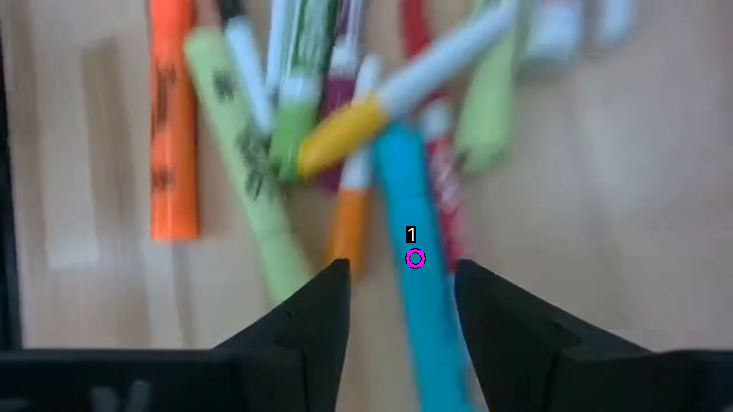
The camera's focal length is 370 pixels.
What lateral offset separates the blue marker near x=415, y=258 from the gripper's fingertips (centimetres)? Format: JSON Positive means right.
{"right_cm": 0.6}
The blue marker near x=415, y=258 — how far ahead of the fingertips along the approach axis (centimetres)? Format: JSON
{"answer_cm": 2.0}
